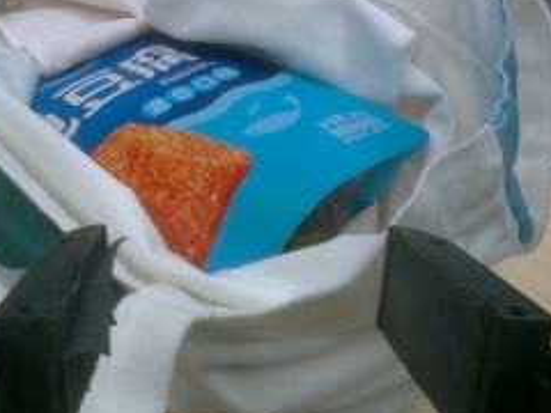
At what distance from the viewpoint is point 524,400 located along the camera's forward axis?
0.248 feet

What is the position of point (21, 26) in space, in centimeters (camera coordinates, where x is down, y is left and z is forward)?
(-10.8, 15.0, 28.0)

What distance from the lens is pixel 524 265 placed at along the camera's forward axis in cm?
31.5

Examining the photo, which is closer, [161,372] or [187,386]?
[161,372]

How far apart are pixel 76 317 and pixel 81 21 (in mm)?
278

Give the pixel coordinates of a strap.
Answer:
[120,409]

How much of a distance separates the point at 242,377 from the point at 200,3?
20.7 cm

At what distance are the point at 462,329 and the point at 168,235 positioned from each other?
0.13 metres

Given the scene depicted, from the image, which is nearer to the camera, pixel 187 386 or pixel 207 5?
pixel 187 386

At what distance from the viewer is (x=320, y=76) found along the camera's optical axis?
0.27 m

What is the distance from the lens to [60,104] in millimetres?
249

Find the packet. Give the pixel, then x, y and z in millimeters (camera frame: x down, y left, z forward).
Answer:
(230, 136), at (-30, 20, 216)

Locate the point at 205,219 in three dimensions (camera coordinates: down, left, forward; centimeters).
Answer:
(0.5, 2.7, 19.1)

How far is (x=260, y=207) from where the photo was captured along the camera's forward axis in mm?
187

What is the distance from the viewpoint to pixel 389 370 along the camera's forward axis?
19.9cm

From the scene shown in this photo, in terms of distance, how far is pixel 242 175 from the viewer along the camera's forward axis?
7.74 inches

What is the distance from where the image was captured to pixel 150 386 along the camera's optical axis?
0.395ft

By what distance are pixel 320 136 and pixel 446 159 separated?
0.226ft

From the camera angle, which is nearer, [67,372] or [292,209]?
[67,372]
